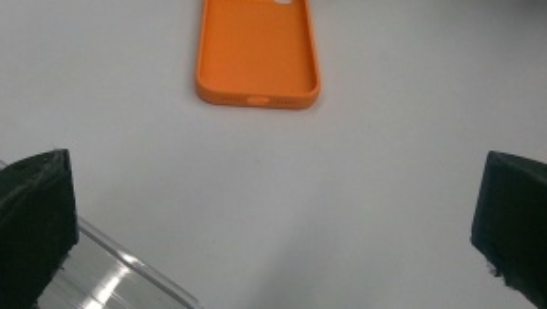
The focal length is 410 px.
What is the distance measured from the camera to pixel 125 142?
0.213m

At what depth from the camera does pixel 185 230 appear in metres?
0.189

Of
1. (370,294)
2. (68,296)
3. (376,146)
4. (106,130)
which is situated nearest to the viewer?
(68,296)

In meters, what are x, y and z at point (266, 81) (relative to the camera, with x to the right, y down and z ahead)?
(-0.005, -0.045, 0.254)

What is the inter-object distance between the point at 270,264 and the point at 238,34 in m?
0.163

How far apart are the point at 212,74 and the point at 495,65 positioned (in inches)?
7.94

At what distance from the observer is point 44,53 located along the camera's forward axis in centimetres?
24.6

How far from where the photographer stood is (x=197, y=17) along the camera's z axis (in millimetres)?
288

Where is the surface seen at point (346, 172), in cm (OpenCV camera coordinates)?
(3.8, 0.9, 22.3)

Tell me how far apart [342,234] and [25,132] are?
0.172 m

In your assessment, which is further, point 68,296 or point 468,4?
point 468,4

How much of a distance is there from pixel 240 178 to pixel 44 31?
0.567 ft

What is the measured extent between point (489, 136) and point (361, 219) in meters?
0.108

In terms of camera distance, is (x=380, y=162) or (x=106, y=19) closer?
(x=380, y=162)

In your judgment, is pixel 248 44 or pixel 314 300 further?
pixel 248 44

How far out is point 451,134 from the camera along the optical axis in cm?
25.3

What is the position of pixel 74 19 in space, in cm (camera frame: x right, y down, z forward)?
(-13.9, -9.4, 27.0)

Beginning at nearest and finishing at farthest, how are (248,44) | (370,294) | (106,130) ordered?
(370,294), (106,130), (248,44)

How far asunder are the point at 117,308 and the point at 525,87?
28.7 centimetres

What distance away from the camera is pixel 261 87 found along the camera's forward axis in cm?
25.1

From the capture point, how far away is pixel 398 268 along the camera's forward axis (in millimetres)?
195

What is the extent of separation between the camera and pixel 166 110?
0.231 m

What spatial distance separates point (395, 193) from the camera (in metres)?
0.220
